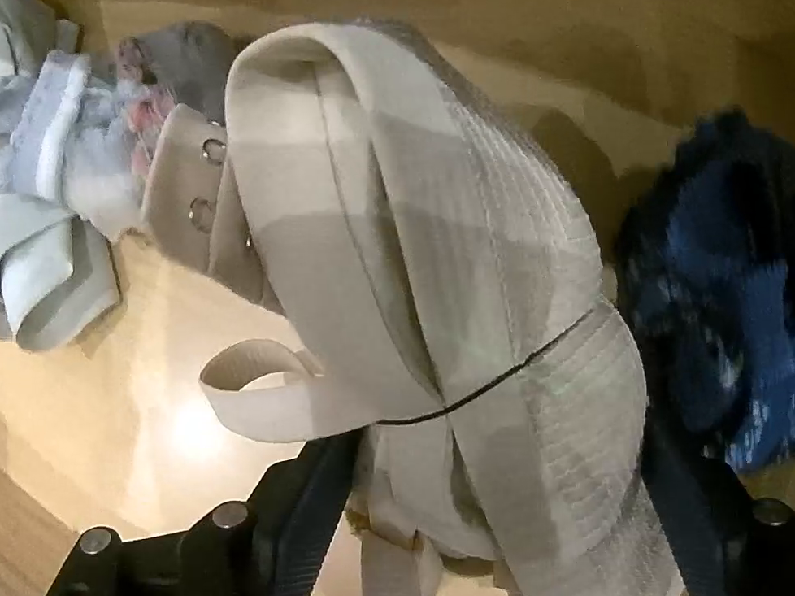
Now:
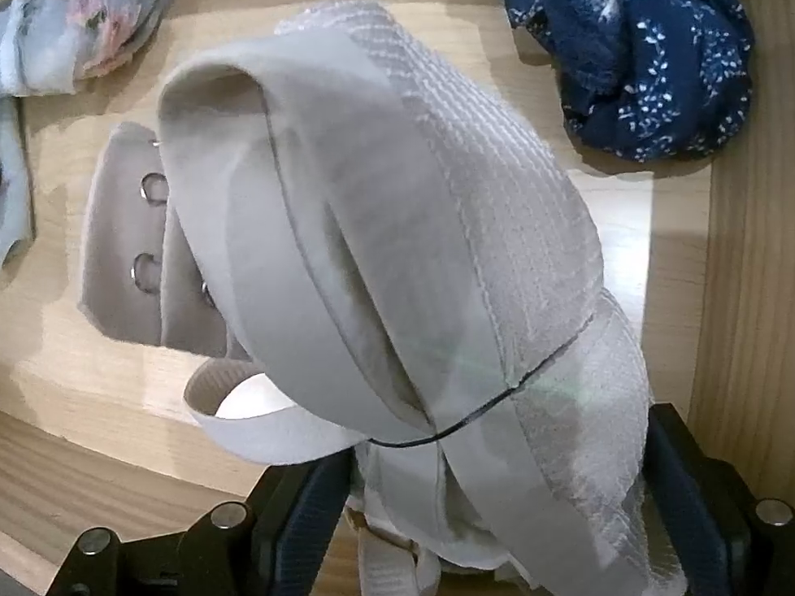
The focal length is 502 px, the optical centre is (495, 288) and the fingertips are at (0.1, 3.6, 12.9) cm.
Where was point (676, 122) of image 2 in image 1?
[758, 452]
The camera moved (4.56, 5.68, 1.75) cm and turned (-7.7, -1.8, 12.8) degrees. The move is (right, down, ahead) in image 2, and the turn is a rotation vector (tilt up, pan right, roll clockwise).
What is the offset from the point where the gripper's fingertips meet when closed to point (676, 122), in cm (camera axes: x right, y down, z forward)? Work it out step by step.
Match in image 1: (758, 452)
Lens distortion: too large to triangulate
Estimated depth: about 11.9 cm
Right of the camera: about 4.7 cm
Down from the camera: about -4.3 cm
From the fingertips = (right, down, depth) - fingertips = (4.7, -4.3, 11.9) - (0.1, 3.6, 12.9) = (4.6, -7.9, -1.0) cm
Between the fingers? no
